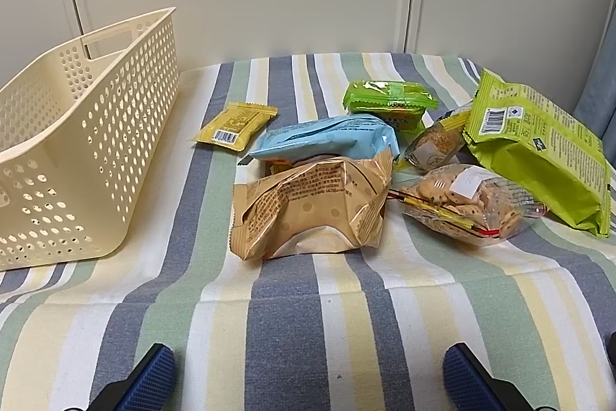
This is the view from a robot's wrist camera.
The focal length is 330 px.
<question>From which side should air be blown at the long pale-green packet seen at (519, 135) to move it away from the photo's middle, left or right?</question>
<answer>left</answer>
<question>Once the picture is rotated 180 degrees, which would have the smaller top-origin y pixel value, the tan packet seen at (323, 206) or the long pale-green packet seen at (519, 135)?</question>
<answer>the tan packet</answer>
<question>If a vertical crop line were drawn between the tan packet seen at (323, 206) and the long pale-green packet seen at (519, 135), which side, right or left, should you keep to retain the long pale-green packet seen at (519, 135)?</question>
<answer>right</answer>
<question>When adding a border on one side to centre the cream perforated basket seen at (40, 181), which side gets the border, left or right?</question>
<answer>left</answer>
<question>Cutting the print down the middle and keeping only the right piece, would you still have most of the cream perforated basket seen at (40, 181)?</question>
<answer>no</answer>
